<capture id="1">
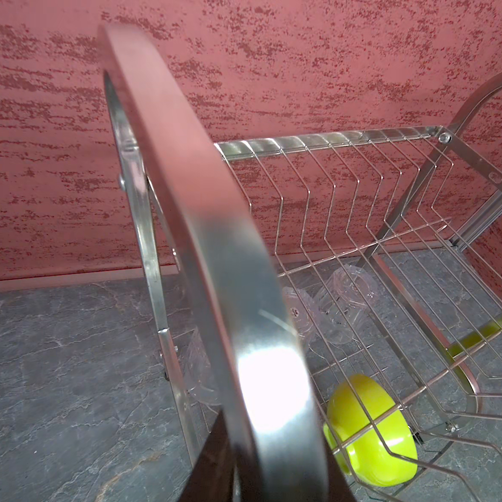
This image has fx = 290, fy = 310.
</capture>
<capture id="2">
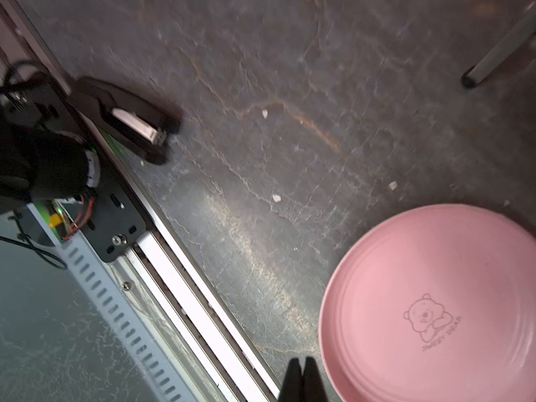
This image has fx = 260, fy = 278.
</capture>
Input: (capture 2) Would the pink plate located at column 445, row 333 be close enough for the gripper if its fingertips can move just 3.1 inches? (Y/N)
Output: N
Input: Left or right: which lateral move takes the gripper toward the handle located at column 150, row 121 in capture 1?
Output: left
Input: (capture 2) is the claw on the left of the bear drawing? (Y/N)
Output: Y
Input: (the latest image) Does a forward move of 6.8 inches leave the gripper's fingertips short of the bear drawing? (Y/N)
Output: N
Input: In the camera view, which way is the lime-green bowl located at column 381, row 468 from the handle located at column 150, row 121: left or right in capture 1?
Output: right
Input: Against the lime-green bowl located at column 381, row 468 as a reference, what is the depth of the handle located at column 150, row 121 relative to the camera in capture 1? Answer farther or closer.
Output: closer
